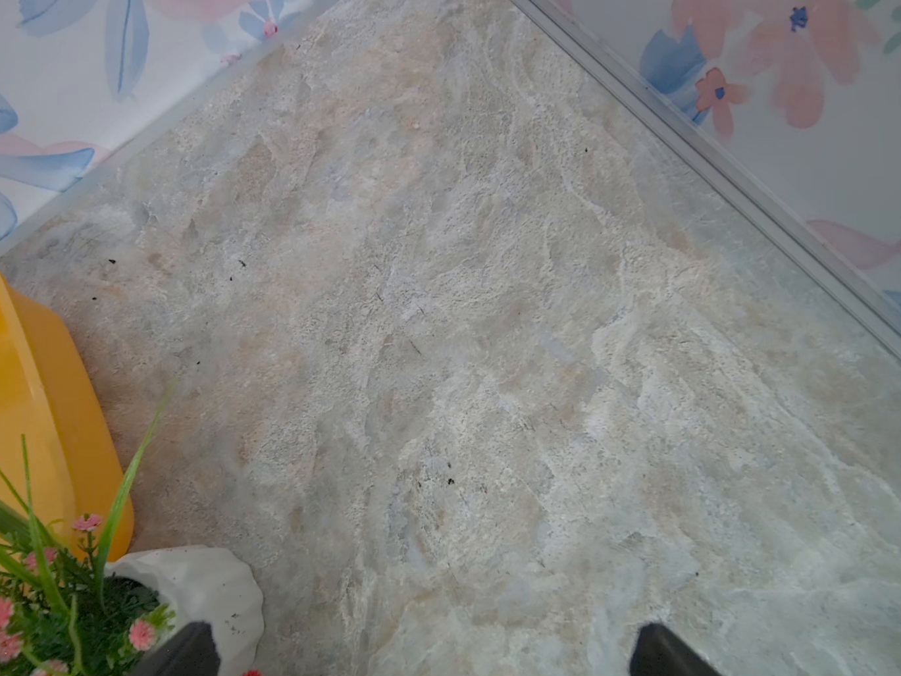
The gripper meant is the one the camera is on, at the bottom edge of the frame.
What is the depth gap between the gripper fingertips and the pink potted gypsophila @ 33,632, along the approach direction only? Round it. Say it as you would aloud. Answer: Six centimetres.
For alignment with the pink potted gypsophila @ 33,632, what lateral step should the arm take? Round it. Say it as you would aloud. Answer: Left by sixteen centimetres.
How far from the camera would you say the white pot @ 201,580 is? Round it. Say it as you would aloud. Answer: Twenty-six centimetres.
Must the end effector translate rightward to align with the white pot @ 201,580? Write 1 for yes and 0 for no. Answer: 0
